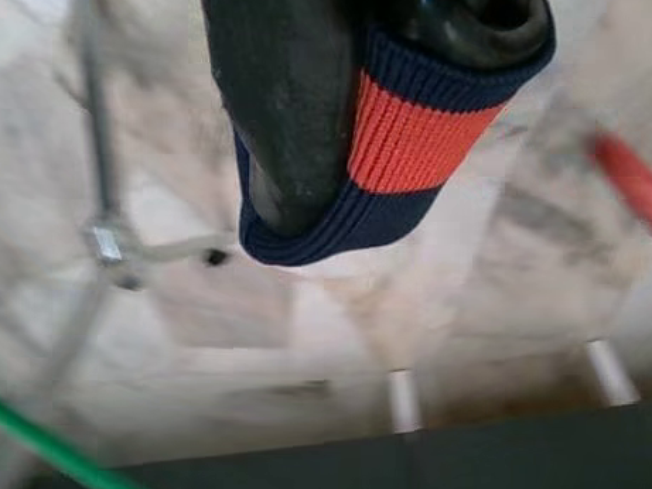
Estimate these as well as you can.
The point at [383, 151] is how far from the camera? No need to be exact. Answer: Looks like 7cm.
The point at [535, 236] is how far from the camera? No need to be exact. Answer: Looks like 93cm.
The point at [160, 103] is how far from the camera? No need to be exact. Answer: Looks like 77cm.
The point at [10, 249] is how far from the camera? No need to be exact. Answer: Looks like 91cm.
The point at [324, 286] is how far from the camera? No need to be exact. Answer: Looks like 98cm.
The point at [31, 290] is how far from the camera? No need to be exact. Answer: Looks like 96cm.
